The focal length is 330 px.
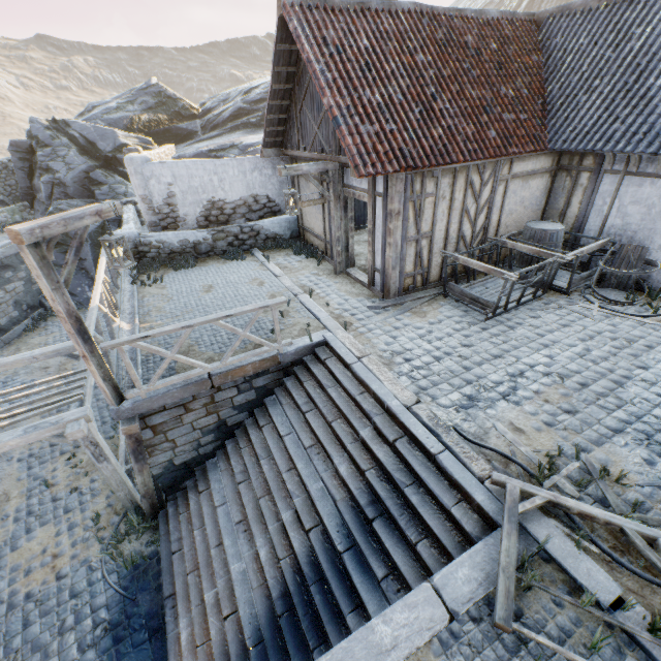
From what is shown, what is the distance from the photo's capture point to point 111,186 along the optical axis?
647 inches

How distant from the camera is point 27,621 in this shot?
231 inches

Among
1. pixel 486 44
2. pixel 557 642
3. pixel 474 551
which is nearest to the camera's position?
pixel 557 642

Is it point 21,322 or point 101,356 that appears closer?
point 101,356

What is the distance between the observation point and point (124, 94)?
75.7ft

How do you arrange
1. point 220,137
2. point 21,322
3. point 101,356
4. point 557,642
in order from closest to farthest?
point 557,642 → point 101,356 → point 21,322 → point 220,137

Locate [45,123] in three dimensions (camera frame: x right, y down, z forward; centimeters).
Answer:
(-1456, -1059, 1691)

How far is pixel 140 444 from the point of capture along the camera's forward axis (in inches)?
243

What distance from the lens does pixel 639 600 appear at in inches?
121

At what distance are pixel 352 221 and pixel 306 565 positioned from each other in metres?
7.72

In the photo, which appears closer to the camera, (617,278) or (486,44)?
(617,278)

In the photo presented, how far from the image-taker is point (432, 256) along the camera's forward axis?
8.11 metres

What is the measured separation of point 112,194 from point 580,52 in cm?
1875

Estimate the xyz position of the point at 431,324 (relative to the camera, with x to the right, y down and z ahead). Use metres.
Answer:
(2.19, -0.12, 7.18)

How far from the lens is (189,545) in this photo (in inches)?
246

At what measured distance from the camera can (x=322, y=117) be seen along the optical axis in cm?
787

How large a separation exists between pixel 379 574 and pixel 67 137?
22987 mm

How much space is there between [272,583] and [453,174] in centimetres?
836

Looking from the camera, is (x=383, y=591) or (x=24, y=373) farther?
(x=24, y=373)

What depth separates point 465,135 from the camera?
7266 mm

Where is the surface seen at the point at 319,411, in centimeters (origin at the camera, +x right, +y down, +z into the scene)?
(-20, 151, 617)

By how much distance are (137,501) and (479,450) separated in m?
7.07

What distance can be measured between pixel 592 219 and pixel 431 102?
5106 millimetres
